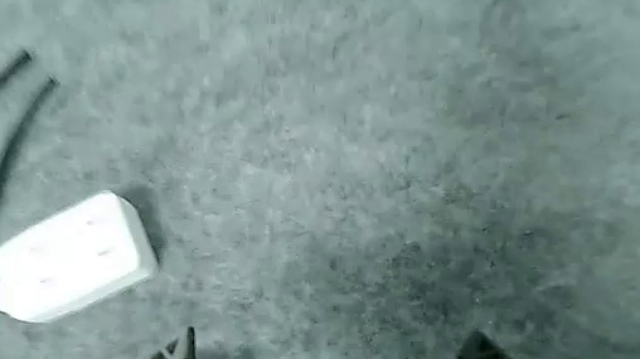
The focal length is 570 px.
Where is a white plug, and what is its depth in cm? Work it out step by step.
Location: (90, 251)
Edge pixels: (46, 220), (87, 305)
Span in the image = √((87 - 46)² + (305 - 220)²) = 94 px
True span ≈ 3.2 cm
Depth = focal length × true span / span in the image = 570 × 3.2 / 94 = 19.4 cm
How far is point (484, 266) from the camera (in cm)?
17.7
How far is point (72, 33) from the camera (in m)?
0.237
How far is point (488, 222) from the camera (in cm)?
18.0
